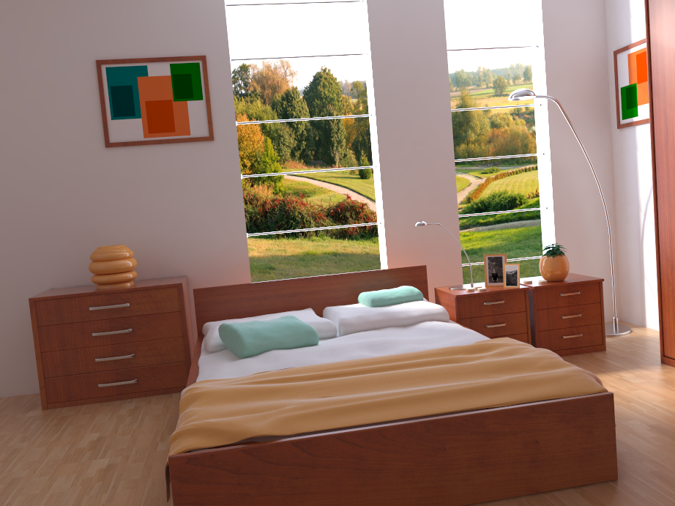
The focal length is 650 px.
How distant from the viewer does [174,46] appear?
13.0 feet

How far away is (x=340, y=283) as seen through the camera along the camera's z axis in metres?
3.96

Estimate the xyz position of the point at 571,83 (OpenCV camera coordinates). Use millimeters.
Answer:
(1588, -1153, 4398)

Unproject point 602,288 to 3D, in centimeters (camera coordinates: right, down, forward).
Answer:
(154, 21, 376)

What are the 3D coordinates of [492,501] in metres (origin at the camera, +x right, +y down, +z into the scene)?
(0.50, 0.80, 2.07)

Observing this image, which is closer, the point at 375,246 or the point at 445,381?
the point at 445,381

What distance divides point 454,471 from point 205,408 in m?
0.87

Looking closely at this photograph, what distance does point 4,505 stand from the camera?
237 cm

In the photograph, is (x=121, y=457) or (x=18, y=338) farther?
(x=18, y=338)

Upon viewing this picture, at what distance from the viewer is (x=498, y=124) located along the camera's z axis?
245 inches

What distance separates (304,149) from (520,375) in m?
4.26

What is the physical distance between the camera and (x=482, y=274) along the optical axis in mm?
6353

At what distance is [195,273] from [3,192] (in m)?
1.21

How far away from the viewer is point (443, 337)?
314 cm

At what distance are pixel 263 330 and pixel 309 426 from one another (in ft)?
3.70

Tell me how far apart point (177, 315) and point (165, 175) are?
90cm

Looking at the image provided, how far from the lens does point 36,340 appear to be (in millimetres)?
3531

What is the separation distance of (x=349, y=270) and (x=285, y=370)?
3761mm

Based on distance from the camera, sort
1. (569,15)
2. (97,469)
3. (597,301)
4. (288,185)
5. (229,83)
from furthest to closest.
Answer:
(288,185), (569,15), (229,83), (597,301), (97,469)

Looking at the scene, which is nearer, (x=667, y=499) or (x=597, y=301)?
(x=667, y=499)

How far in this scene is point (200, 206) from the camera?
4.03m

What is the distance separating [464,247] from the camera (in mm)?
6348

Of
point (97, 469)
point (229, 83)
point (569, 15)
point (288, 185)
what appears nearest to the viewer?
point (97, 469)
